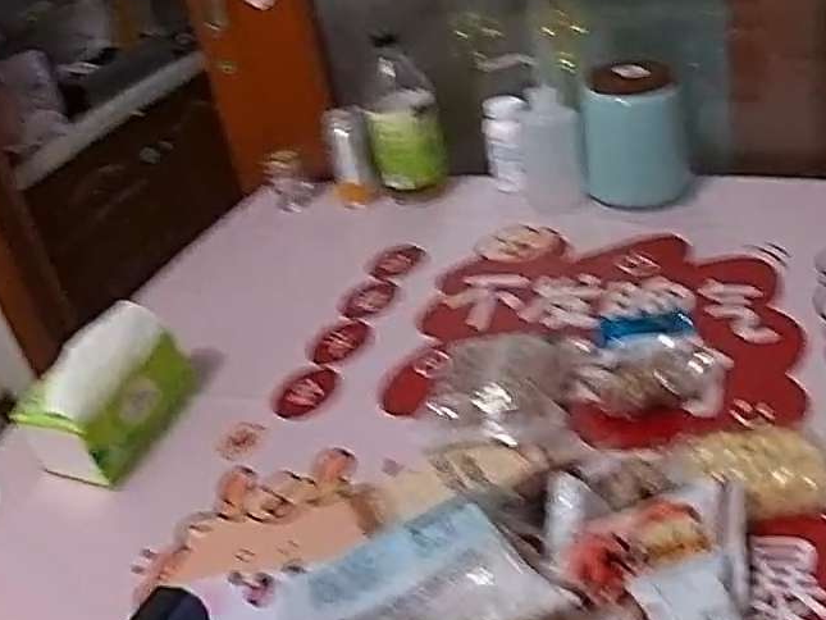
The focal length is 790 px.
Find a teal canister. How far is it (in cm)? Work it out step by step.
Location: (635, 132)
Edge pixels: (585, 138), (686, 131)
Apparent span = √((686 - 585)² + (138 - 131)²) = 101 px
Physical span ≈ 10.2 cm
Distance from the camera = focal length × physical span / apparent span = 790 × 10.2 / 101 = 79.8 cm
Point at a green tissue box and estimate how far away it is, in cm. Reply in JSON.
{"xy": [103, 445], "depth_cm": 54.7}
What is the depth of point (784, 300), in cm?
63.4
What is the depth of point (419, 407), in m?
0.59
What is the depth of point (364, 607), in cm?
40.0
